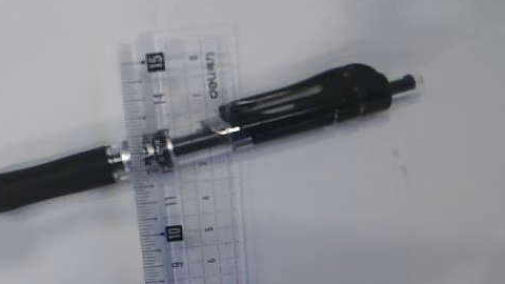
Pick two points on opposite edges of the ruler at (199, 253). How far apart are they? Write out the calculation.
True size ≈ 3.3 cm
Edge pixels: (143, 258), (243, 250)
Size in pixels = √((243 − 143)² + (258 − 250)²) = 100 px
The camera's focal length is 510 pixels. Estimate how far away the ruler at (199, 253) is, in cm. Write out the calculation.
Distance from the camera = focal length × true size ÷ size in pixels = 510 × 3.3 ÷ 100 = 16.8 cm
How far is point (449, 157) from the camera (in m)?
0.166
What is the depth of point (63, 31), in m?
0.152
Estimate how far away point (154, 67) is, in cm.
15.0
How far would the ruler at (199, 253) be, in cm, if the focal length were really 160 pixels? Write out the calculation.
Distance from the camera = focal length × true size ÷ size in pixels = 160 × 3.3 ÷ 100 = 5.3 cm
